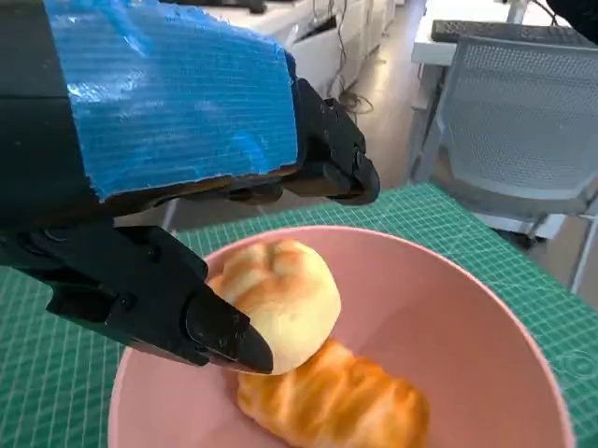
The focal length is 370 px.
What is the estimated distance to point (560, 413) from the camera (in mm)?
151

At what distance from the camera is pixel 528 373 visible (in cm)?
17.3

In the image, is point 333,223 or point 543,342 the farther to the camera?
point 333,223

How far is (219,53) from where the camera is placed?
6.4 cm

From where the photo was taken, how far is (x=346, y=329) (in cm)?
26.6

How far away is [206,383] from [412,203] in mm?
333

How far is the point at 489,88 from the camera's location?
0.79 m

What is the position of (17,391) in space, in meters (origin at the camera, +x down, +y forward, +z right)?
(0.116, 0.255, -0.197)

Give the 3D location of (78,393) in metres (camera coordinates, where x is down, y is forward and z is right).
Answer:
(0.117, 0.255, -0.154)

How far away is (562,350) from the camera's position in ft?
0.93

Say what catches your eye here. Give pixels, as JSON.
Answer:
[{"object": "glazed pastry", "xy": [340, 402]}, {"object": "round bun", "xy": [280, 299]}]

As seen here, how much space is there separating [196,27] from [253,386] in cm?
18.3

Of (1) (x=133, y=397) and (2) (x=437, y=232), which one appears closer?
(1) (x=133, y=397)

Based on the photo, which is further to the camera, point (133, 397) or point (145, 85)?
point (133, 397)

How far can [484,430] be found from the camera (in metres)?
0.18

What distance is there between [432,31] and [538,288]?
0.98 meters

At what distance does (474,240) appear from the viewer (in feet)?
1.29

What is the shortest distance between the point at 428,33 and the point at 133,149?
1.28 m
